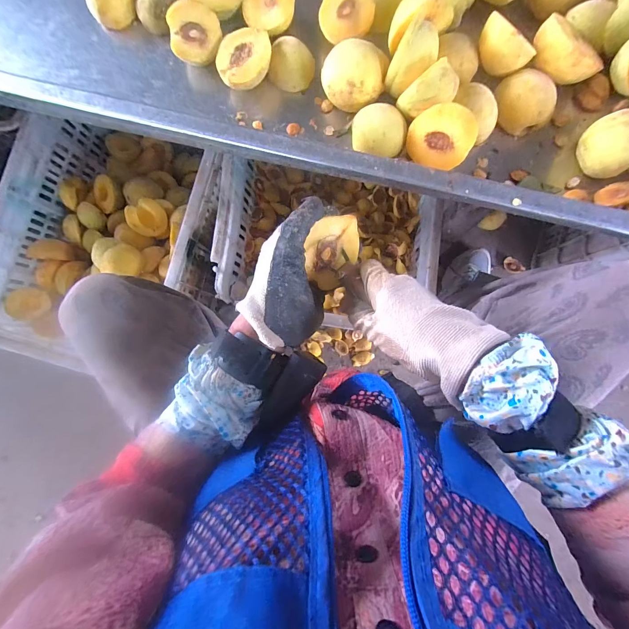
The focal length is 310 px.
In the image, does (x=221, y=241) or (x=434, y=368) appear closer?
(x=434, y=368)

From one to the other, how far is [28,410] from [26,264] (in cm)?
46.0

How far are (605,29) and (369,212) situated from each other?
0.350m

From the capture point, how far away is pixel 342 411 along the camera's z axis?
0.871 ft

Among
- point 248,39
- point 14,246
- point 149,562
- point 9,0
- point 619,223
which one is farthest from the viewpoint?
point 14,246

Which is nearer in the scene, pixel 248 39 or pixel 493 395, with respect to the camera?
pixel 493 395

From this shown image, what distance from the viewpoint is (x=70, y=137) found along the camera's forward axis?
641mm

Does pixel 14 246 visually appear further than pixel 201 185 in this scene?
Yes

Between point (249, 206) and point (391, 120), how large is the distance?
32.6 cm

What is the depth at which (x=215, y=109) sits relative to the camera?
40.5 centimetres

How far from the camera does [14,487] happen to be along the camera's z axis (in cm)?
82.2

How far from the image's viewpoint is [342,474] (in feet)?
0.784

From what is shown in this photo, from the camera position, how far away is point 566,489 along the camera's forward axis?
205 mm

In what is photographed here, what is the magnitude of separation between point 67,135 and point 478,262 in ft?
2.997

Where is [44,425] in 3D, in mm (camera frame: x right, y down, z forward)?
(-744, 307, 860)

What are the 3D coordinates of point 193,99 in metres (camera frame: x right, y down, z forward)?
(-0.159, -0.284, 0.412)

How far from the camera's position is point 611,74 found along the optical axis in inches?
13.84

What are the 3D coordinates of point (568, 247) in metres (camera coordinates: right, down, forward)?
(0.523, -0.139, 0.642)

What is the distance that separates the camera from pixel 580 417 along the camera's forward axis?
221mm

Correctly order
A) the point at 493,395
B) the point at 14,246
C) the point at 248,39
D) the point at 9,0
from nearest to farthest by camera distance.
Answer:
the point at 493,395 < the point at 248,39 < the point at 9,0 < the point at 14,246

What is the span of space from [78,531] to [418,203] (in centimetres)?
62.0

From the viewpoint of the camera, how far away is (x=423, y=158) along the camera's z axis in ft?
1.191

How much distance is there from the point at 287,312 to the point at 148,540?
0.186 m
